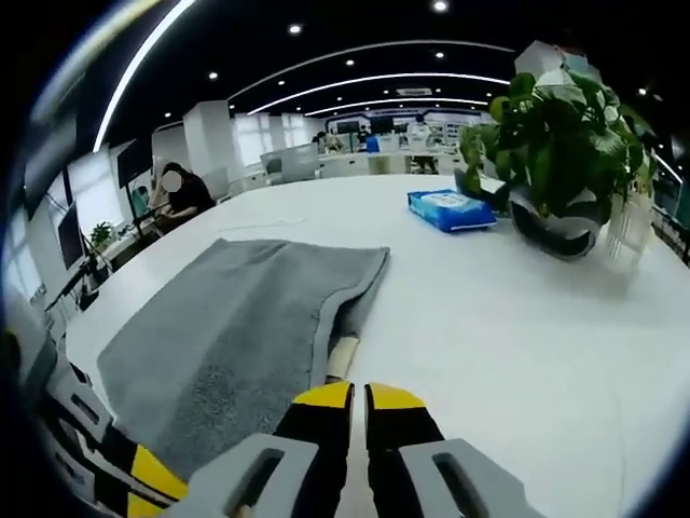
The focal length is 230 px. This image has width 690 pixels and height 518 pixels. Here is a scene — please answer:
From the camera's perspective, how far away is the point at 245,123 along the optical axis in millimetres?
4062

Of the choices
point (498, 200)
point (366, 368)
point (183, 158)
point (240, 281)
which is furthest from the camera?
point (183, 158)

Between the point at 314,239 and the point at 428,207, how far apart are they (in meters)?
0.206

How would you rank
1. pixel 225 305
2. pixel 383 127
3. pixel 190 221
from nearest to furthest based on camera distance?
pixel 225 305
pixel 190 221
pixel 383 127

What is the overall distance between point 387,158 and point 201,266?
3.319 metres

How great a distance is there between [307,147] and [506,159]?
240.4cm

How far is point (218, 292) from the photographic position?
26.7 cm

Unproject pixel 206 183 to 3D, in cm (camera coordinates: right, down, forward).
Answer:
(-153.8, -97.1, 184.1)

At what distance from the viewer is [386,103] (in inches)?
191.45

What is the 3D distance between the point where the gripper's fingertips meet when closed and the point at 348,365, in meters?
0.040

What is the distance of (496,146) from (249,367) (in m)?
0.450

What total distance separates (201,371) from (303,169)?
242.9 centimetres

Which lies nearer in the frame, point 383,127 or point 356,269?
point 356,269

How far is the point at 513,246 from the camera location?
11.14 inches

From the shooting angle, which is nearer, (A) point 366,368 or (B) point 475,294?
(A) point 366,368

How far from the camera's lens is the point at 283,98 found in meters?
3.920

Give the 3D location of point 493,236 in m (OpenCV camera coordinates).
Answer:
(0.222, -0.066, 0.316)

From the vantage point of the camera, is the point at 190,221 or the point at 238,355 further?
the point at 190,221

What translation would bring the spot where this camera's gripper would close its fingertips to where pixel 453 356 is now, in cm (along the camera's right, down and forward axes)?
(6.3, 0.4, 2.7)

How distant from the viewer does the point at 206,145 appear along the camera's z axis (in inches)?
109.15

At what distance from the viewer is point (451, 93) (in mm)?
4075

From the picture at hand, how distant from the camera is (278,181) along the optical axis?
2.273 meters

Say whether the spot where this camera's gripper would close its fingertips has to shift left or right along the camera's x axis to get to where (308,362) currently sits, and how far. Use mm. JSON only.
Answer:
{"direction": "left", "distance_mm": 48}

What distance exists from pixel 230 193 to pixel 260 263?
7.618 ft

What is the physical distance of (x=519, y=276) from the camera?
22.2cm

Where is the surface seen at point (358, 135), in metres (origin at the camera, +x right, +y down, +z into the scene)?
(0.074, -3.583, 4.934)

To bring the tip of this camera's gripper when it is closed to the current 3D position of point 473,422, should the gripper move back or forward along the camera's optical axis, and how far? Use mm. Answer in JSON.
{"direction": "back", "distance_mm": 20}
